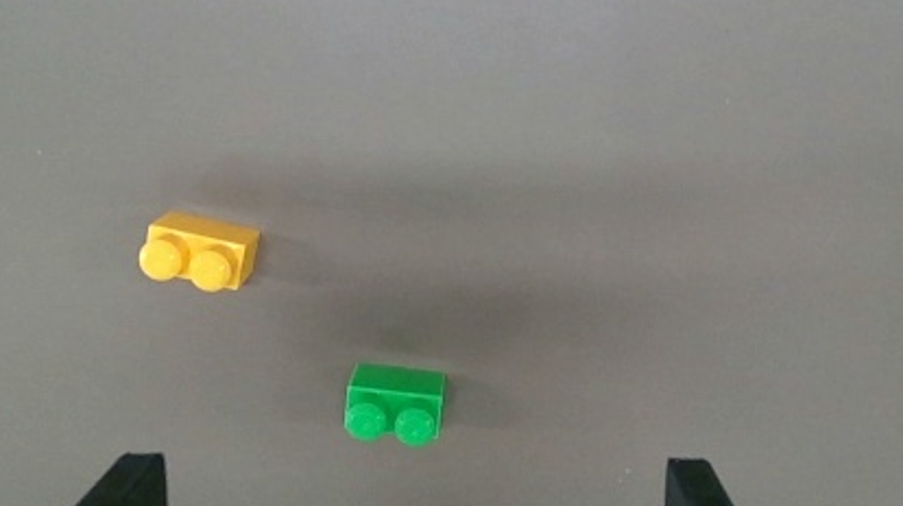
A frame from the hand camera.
After a horizontal flip of the image, would the green two-stud brick at 395,400 sit on the right side of the yellow block at 208,251? Format: JSON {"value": "no"}
Would it be false to say the green two-stud brick at 395,400 is to the left of the yellow block at 208,251 from the camera's view? Format: JSON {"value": "yes"}
